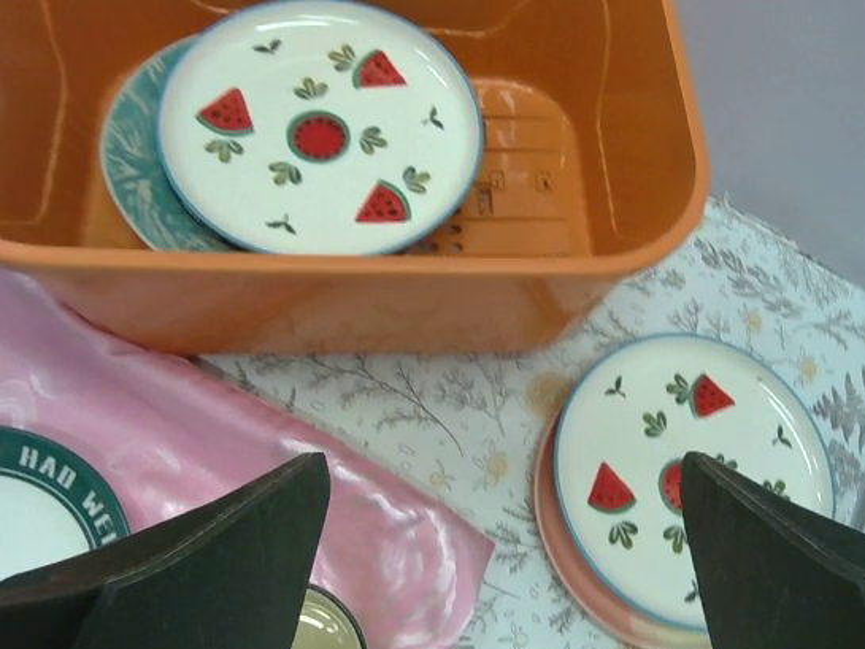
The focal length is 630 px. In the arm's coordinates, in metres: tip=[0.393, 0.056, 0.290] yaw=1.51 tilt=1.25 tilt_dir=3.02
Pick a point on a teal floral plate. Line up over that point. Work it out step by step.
Teal floral plate: at (143, 194)
Spot straight below the gripper: (429, 565)
Error right in the image: about -0.191 m
Error up in the image: about 0.216 m
Image right, in the arm's axes = (cos(yaw), sin(yaw)) = (cos(1.51), sin(1.51)) = (0.061, 0.998)
Image up, in the arm's axes = (-sin(yaw), cos(yaw)) = (-0.998, 0.061)
Move = error right * image right + error up * image up = -0.191 * (0.061, 0.998) + 0.216 * (-0.998, 0.061) = (-0.227, -0.177) m
New position = tip + move = (0.393, 0.056) + (-0.227, -0.177) = (0.166, -0.121) m
Length of the move = sqrt((-0.227)^2 + (-0.177)^2) = 0.288 m
Lined up already (within 0.02 m)? 0.288 >= 0.02, so no
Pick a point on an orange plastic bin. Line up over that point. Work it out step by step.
Orange plastic bin: at (591, 189)
Spot straight below the gripper: (429, 565)
Error right in the image: about 0.106 m
Error up in the image: about 0.275 m
Image right, in the arm's axes = (cos(yaw), sin(yaw)) = (cos(1.51), sin(1.51)) = (0.061, 0.998)
Image up, in the arm's axes = (-sin(yaw), cos(yaw)) = (-0.998, 0.061)
Move = error right * image right + error up * image up = 0.106 * (0.061, 0.998) + 0.275 * (-0.998, 0.061) = (-0.268, 0.123) m
New position = tip + move = (0.393, 0.056) + (-0.268, 0.123) = (0.125, 0.179) m
Length of the move = sqrt((-0.268)^2 + 0.123^2) = 0.295 m
Lined up already (within 0.02 m)? 0.295 >= 0.02, so no
